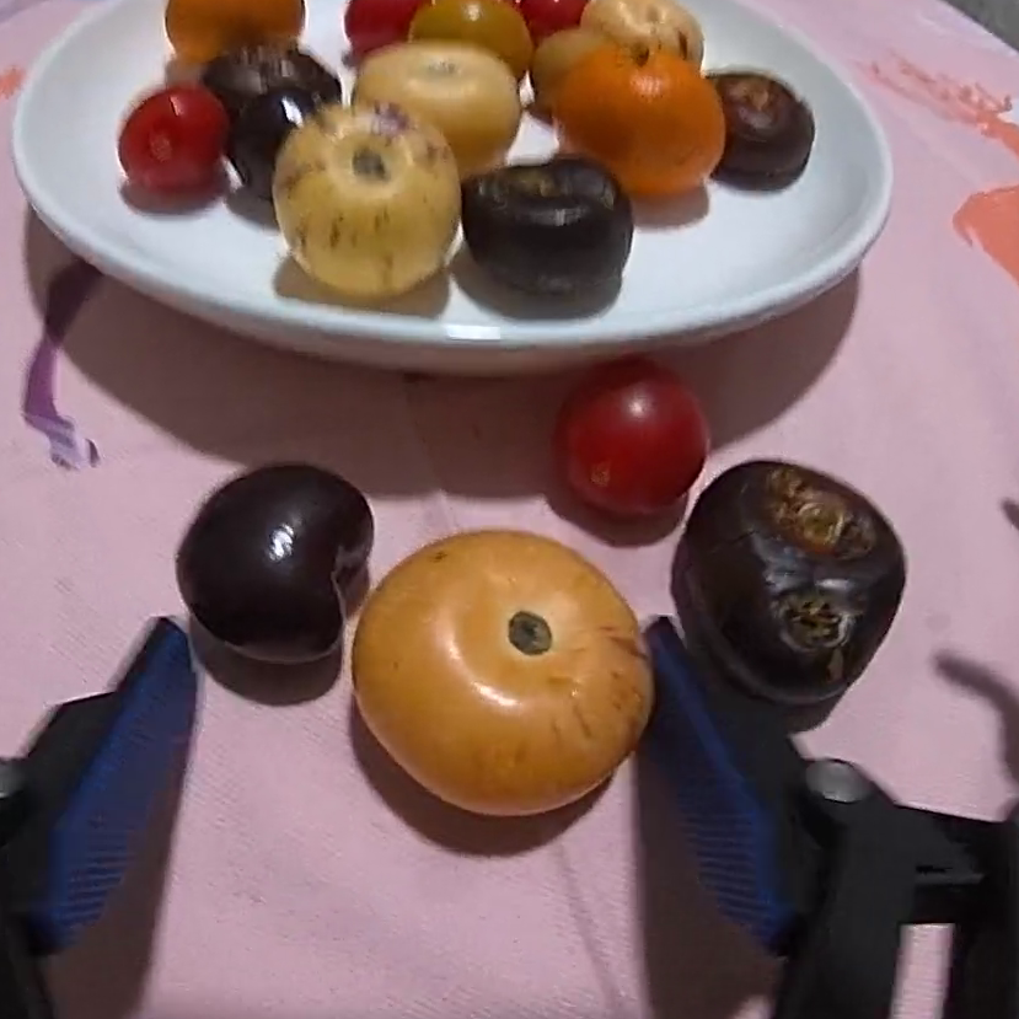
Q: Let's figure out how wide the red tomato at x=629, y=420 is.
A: The red tomato at x=629, y=420: about 2.8 centimeters.
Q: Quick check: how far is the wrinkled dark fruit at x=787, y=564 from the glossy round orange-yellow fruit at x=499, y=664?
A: My estimate is 5.3 centimeters.
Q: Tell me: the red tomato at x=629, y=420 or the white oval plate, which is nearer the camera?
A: The closer one is the red tomato.
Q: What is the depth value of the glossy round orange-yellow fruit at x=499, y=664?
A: The camera is 9.6 centimeters from the glossy round orange-yellow fruit at x=499, y=664.
